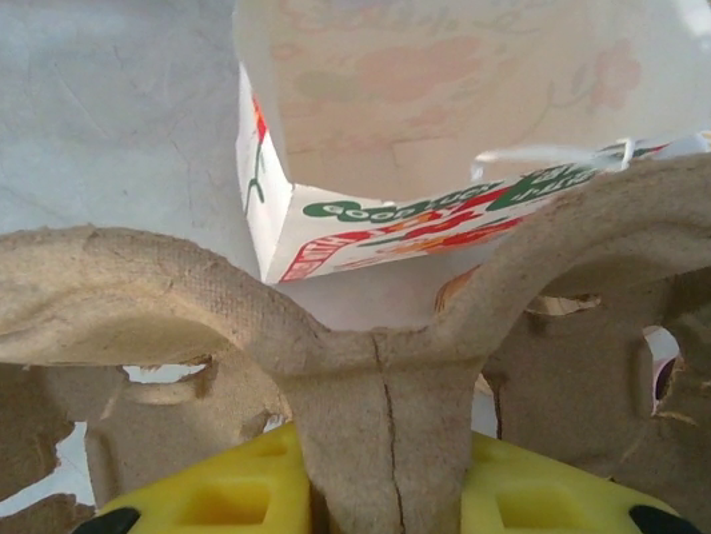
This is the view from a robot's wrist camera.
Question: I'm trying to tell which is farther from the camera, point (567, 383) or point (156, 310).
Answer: Point (567, 383).

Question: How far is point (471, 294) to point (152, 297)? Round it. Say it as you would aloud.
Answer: Four centimetres.

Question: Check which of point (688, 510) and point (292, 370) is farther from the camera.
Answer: Point (688, 510).

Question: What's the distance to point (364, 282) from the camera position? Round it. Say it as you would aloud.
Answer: Forty-eight centimetres.

